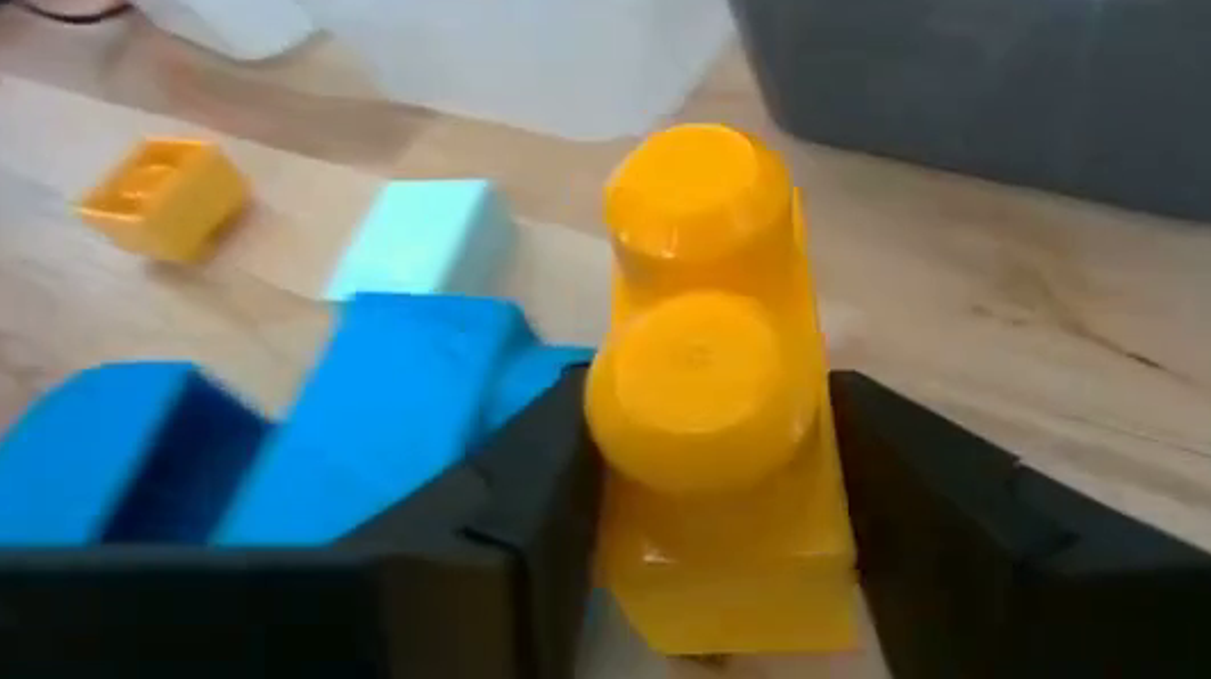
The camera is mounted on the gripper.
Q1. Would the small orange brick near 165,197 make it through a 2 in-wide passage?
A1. yes

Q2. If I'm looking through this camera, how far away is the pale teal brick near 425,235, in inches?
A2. ~7.1 in

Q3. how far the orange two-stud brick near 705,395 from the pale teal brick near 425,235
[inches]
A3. ~4.8 in

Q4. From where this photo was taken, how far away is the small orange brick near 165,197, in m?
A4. ~0.211 m

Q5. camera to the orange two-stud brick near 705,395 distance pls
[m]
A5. ~0.076 m

